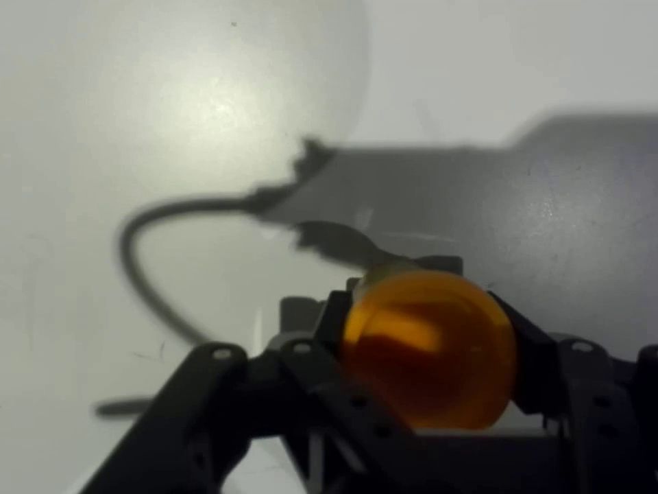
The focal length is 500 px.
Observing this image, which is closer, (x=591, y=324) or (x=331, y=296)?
(x=331, y=296)

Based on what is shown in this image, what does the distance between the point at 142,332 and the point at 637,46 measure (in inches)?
8.36

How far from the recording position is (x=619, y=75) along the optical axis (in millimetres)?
184

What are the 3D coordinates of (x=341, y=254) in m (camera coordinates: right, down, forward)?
(0.005, 0.003, 0.194)

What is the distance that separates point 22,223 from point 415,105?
0.154 meters

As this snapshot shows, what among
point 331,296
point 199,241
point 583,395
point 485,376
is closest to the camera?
point 583,395

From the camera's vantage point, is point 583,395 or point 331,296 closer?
point 583,395

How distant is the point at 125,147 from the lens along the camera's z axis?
0.185m

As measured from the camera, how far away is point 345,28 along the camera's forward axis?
0.180 m

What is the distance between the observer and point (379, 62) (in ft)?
0.596

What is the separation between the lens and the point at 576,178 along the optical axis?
19.0 centimetres

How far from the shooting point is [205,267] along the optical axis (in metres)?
0.194

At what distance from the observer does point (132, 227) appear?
190 millimetres

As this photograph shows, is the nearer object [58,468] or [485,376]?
[485,376]

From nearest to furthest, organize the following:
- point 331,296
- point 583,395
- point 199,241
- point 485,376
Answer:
point 583,395 → point 485,376 → point 331,296 → point 199,241

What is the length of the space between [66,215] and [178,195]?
1.71 inches

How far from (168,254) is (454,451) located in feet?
0.446

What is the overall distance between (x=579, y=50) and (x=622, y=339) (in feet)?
0.368

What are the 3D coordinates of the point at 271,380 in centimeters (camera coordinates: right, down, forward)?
(-1.3, 3.1, 11.7)

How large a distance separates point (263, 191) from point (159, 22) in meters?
0.070

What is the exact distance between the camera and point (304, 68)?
0.182 meters

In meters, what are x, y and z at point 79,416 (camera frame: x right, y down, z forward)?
(-0.102, 0.069, 0.203)

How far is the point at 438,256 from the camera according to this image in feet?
0.639
